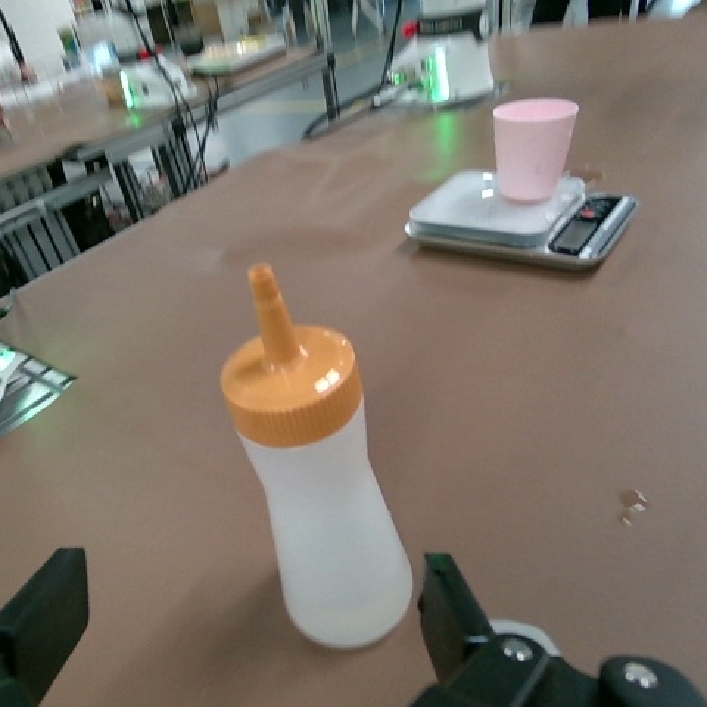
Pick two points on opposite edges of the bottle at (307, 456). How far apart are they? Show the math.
Physical size ≈ 5.5 cm
Endpoints: (255, 472), (368, 438)
Apparent size = √((368 − 255)² + (472 − 438)²) = 118 px
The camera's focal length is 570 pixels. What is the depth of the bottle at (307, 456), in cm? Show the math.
Distance from the camera = focal length × physical size ÷ apparent size = 570 × 5.5 ÷ 118 = 26.6 cm
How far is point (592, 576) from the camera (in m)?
0.293
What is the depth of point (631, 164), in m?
0.700
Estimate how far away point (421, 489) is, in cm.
35.9
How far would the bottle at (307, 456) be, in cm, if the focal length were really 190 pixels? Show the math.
Distance from the camera = focal length × physical size ÷ apparent size = 190 × 5.5 ÷ 118 = 8.9 cm
